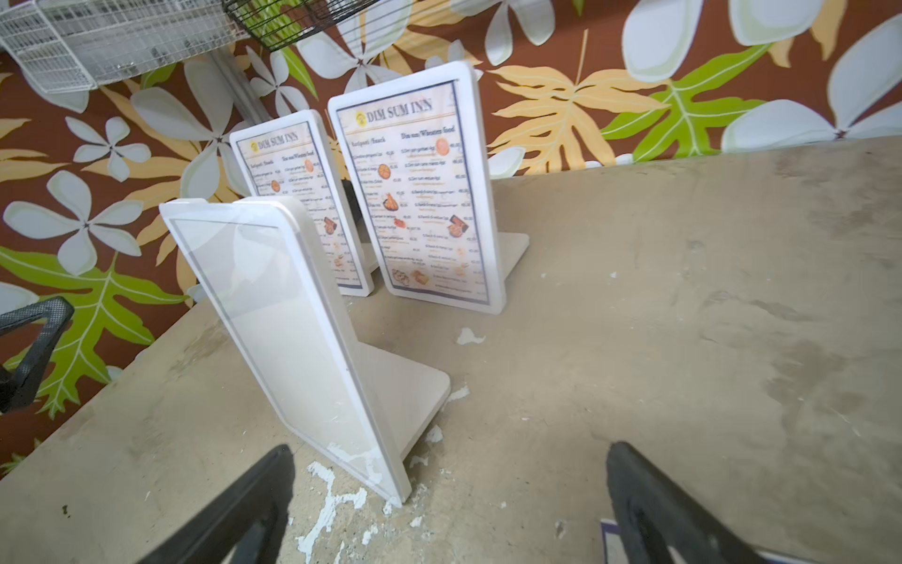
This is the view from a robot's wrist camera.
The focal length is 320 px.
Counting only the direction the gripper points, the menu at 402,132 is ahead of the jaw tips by 10.0 in.
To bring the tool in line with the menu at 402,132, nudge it left.
